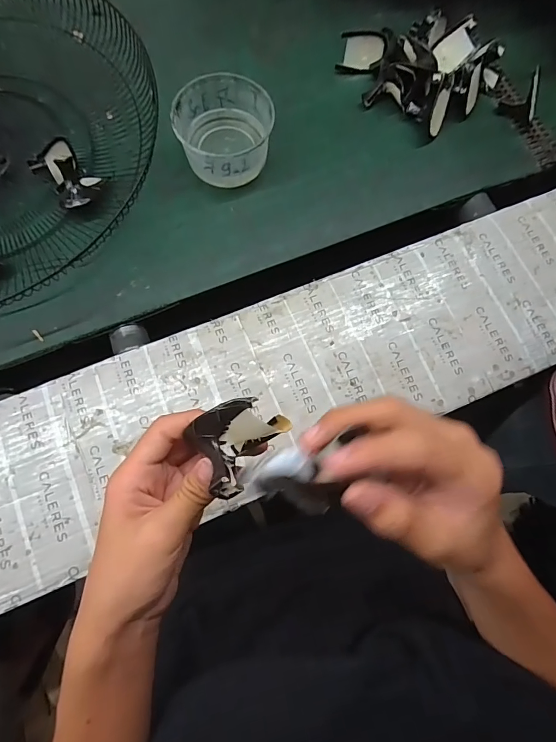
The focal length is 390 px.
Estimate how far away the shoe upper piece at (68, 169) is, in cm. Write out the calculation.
Edge pixels: (44, 147), (91, 202)
Real span: about 8.5 cm
Span in pixels = sqrt((91 - 44)^2 + (202 - 147)^2) = 72 px
Depth = focal length * real span / span in pixels = 390 * 8.5 / 72 = 46.0 cm
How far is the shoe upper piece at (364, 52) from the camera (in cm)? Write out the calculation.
Edge pixels: (335, 69), (384, 36)
Real span: about 8.0 cm
Span in pixels = sqrt((384 - 335)^2 + (69 - 36)^2) = 59 px
Depth = focal length * real span / span in pixels = 390 * 8.0 / 59 = 52.9 cm
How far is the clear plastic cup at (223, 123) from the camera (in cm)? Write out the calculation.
Edge pixels: (223, 72), (223, 189)
Real span: about 14.3 cm
Span in pixels = 189 - 72 = 117 px
Depth = focal length * real span / span in pixels = 390 * 14.3 / 117 = 47.7 cm
